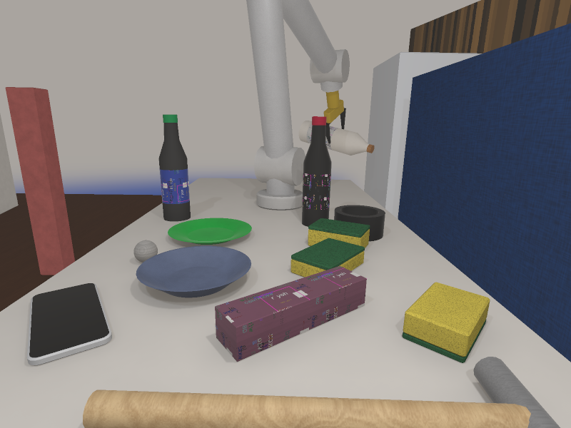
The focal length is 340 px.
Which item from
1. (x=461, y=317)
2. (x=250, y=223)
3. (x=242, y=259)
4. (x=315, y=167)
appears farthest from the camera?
(x=250, y=223)

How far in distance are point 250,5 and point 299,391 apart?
0.731 m

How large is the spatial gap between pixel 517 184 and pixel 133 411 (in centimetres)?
77.9

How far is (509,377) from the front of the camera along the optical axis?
26.6 cm

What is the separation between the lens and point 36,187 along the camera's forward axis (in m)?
2.262

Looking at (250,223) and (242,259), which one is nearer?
(242,259)

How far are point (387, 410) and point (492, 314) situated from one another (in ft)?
0.804

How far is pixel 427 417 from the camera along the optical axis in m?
0.233

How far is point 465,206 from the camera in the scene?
0.900 m

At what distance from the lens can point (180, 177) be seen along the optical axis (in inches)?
29.17

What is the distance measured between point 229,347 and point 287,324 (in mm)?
61

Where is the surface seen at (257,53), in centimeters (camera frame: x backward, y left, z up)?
(-75.0, 6.3, 35.5)

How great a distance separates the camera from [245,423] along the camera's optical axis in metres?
0.233

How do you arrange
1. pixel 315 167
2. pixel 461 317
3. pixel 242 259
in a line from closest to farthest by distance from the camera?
pixel 461 317, pixel 242 259, pixel 315 167

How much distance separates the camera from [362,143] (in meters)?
1.250

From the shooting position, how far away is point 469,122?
0.887 metres

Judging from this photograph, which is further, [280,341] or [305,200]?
[305,200]

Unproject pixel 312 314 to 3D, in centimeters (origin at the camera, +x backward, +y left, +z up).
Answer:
(-36.5, -2.9, -10.9)

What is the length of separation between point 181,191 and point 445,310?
1.906 ft

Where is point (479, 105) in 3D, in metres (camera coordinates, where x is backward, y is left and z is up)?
(-0.843, -0.483, 0.271)

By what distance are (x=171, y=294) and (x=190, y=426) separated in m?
0.218

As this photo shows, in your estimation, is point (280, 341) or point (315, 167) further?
point (315, 167)

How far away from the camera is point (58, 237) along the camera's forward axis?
235.7 centimetres
